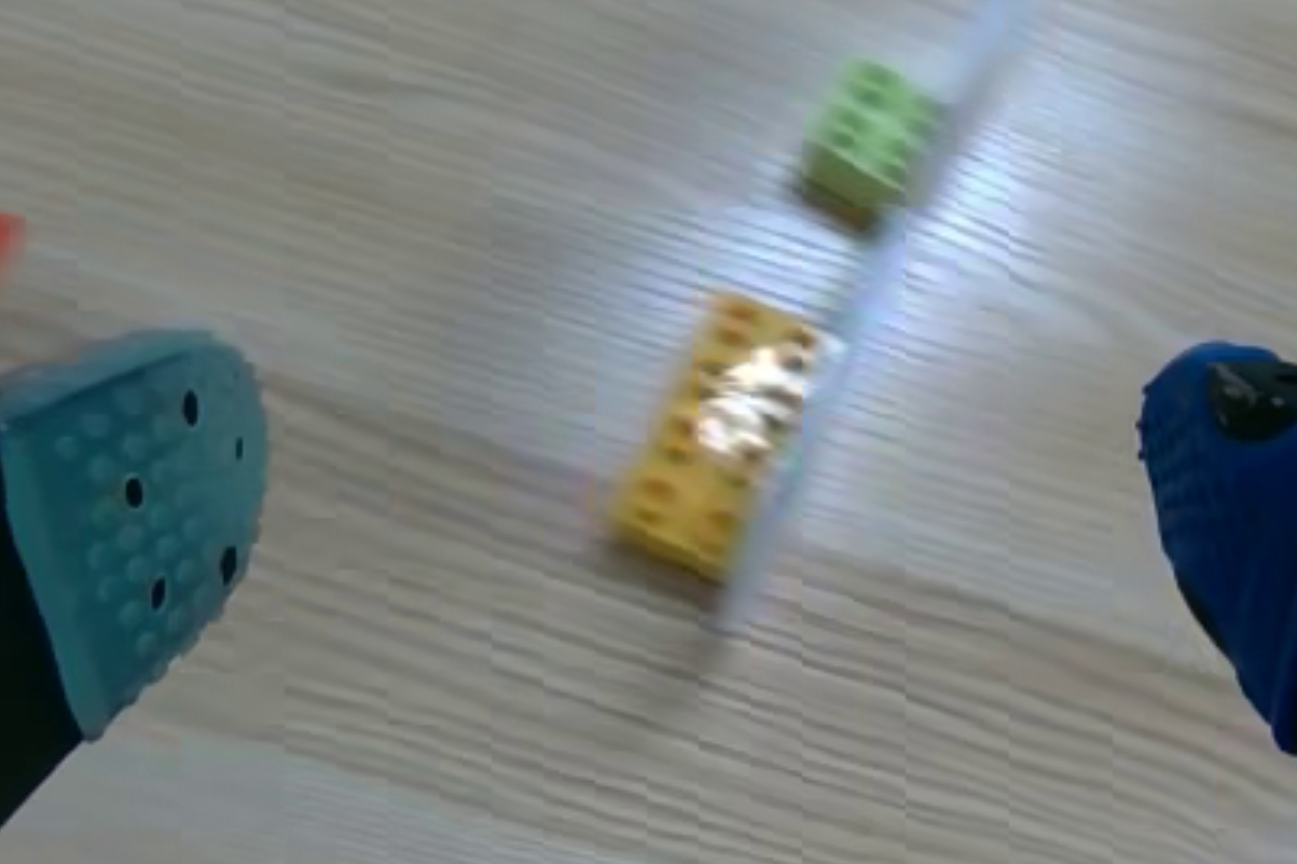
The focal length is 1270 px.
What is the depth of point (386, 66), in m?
0.344
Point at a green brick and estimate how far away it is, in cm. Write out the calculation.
Position in the image: (871, 137)
Edge pixels: (837, 207), (898, 75)
Apparent size = √((898 − 837)² + (207 − 75)²) = 145 px
Real size ≈ 4.0 cm
Depth = focal length × real size ÷ apparent size = 1270 × 4.0 ÷ 145 = 35.0 cm
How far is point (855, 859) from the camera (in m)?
0.303
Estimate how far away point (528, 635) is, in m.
0.304
